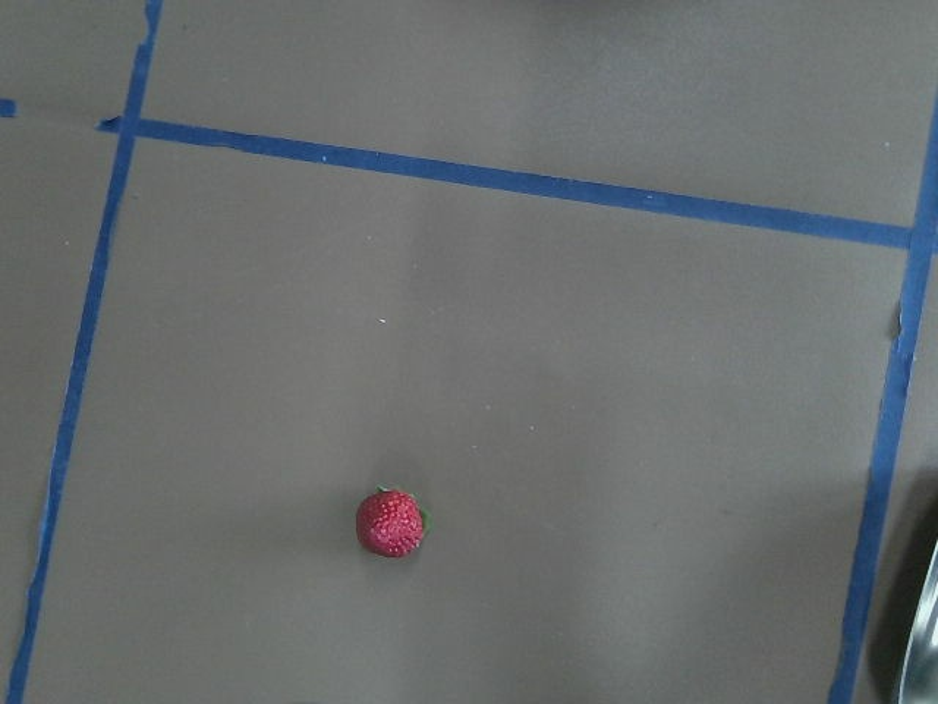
Along the camera's viewing axis, the strawberry is 30.8 centimeters out.
The strawberry has a width of 3.3 centimeters.
